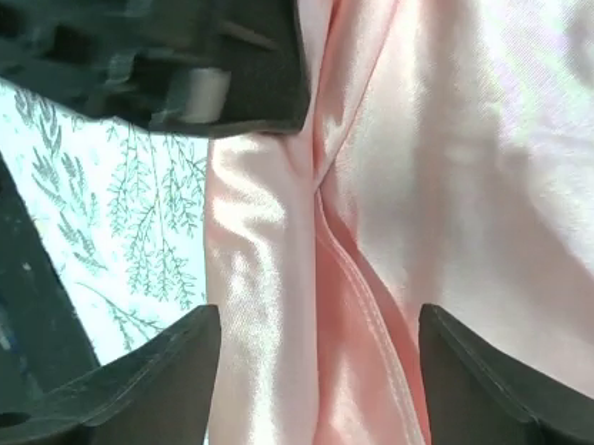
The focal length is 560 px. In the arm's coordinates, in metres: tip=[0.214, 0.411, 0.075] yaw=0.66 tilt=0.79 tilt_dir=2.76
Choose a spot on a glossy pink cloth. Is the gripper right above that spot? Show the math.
Glossy pink cloth: at (537, 150)
Spot straight below the gripper: (391, 270)
Error right in the image ≈ 0.046 m
Error up in the image ≈ 0.043 m
Image right, in the arm's axes = (cos(yaw), sin(yaw)) = (cos(0.66), sin(0.66)) = (0.790, 0.613)
Image up, in the arm's axes = (-sin(yaw), cos(yaw)) = (-0.613, 0.790)
Move = error right × image right + error up × image up = 0.046 × (0.790, 0.613) + 0.043 × (-0.613, 0.790) = (0.010, 0.062) m
Goal = tip + move = (0.214, 0.411) + (0.010, 0.062) = (0.224, 0.473) m
Length of the move = √(0.010² + 0.062²) = 0.063 m
Lined up (within 0.02 m)? 0.063 ≥ 0.02, so no
